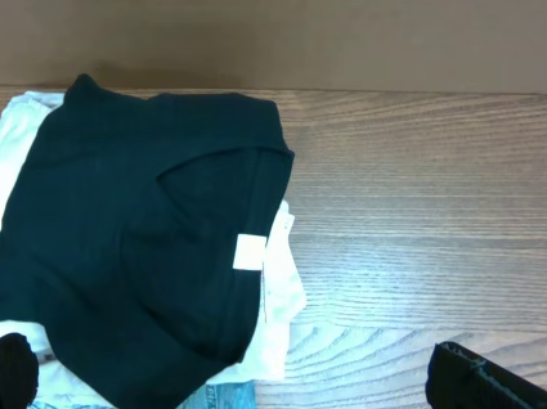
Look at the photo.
Say the depth of the black garment located at (155, 175). Measure in mm. No need to be exact. Number only.
Answer:
323
the black garment located at (155, 175), width
Measure in mm. No need to be exact. Number only.
Answer:
197
